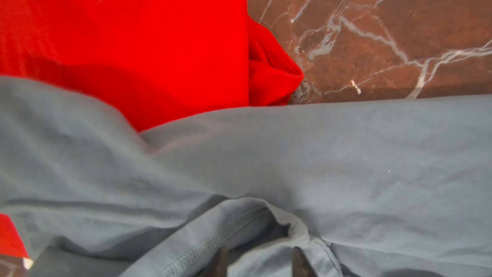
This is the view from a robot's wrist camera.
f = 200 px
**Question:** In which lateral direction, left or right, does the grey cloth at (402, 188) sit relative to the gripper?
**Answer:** Looks like right.

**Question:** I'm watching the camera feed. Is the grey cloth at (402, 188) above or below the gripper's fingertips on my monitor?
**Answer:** In the image, the grey cloth at (402, 188) is above the gripper's fingertips.

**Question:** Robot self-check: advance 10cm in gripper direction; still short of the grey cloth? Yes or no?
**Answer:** No

